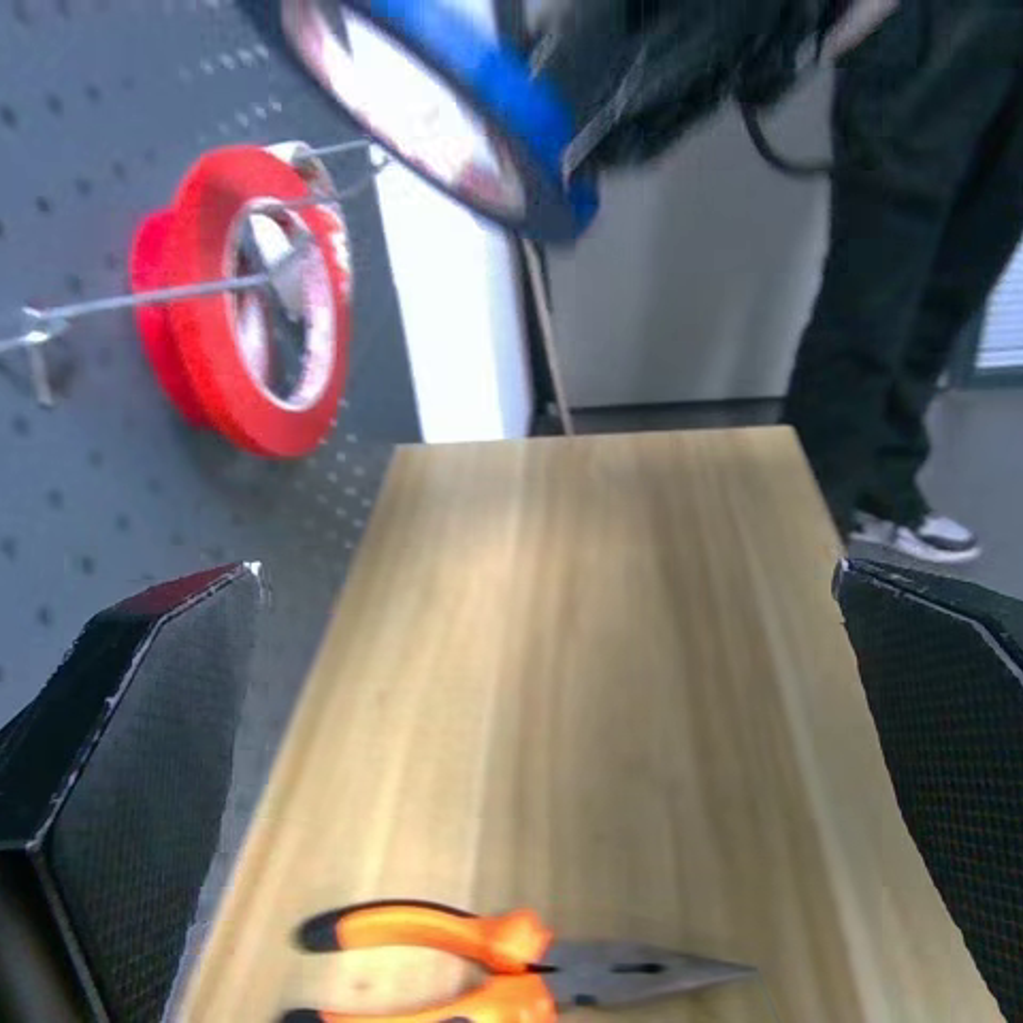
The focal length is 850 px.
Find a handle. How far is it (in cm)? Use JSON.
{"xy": [508, 943], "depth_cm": 28.7}
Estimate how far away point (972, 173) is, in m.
1.047
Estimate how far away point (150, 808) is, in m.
0.072
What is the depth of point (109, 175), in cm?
29.1
